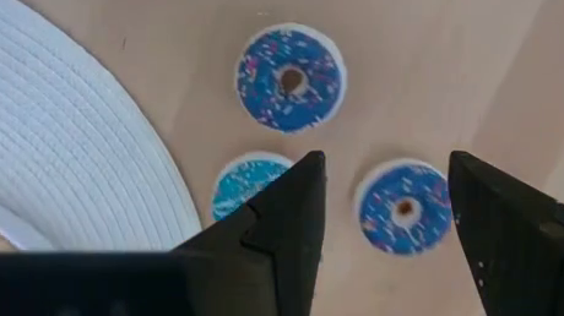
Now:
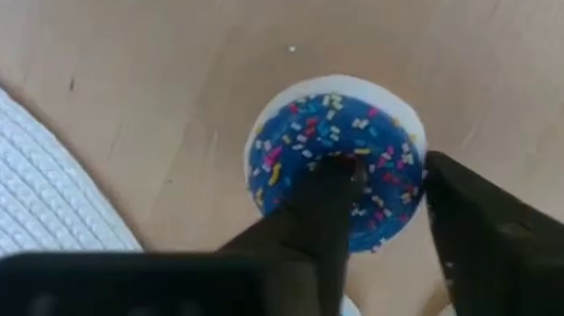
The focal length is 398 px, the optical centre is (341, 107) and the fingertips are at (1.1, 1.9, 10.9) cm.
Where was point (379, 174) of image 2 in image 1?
[314, 76]
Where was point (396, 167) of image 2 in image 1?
[324, 70]
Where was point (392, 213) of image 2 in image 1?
[323, 99]
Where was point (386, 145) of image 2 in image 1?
[315, 56]
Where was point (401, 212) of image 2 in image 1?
[328, 98]
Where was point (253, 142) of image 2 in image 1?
[241, 58]
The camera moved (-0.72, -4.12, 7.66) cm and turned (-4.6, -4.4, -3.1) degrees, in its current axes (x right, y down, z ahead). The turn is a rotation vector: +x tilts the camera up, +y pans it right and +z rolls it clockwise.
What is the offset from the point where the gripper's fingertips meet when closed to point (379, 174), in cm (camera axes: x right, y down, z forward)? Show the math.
Same point in image 1: (314, 76)
Lens distortion: small
Without the rotation = (314, 76) rotated by (4.6, 4.4, 3.1) degrees = (347, 43)
Parallax in y = 43 - 174 = -131 px
Pixels from centre = 43 - 107 = -64 px
Depth = (focal length · move down - pixels from centre · move ahead) / parallax = (398 · (-4.12) - (-64) · 7.66) / (-131) = (-1639.76 - (-490.24)) / (-131) = -1149.52 / (-131) = 8.8 cm
Right of the camera = (x - centre x) · depth / focal length = (379 - 341) · 8.8 / 398 = 0.8 cm
Down from the camera = (y - centre y) · depth / focal length = (174 - 107) · 8.8 / 398 = 1.5 cm
From the fingertips = (right, down, depth) - fingertips = (0.8, 1.5, 8.8) - (1.1, 1.9, 10.9) = (-0.3, -0.4, -2.1) cm
Would closing now pinch that exact spot? maybe
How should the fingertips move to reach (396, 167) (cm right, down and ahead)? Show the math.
Same point in image 1: (324, 70)
Lens distortion: small
Without the rotation = (324, 70) rotated by (4.6, 4.4, 3.1) degrees = (357, 37)
Parallax in y = 37 - 167 = -130 px
Pixels from centre = 37 - 107 = -70 px
Depth = (focal length · move down - pixels from centre · move ahead) / parallax = (398 · (-4.12) - (-70) · 7.66) / (-130) = (-1639.76 - (-536.2)) / (-130) = -1103.56 / (-130) = 8.5 cm
Right of the camera = (x - centre x) · depth / focal length = (396 - 341) · 8.5 / 398 = 1.2 cm
Down from the camera = (y - centre y) · depth / focal length = (167 - 107) · 8.5 / 398 = 1.3 cm
From the fingertips = (right, down, depth) - fingertips = (1.2, 1.3, 8.5) - (1.1, 1.9, 10.9) = (0.1, -0.6, -2.4) cm
Would closing now pinch that exact spot? maybe
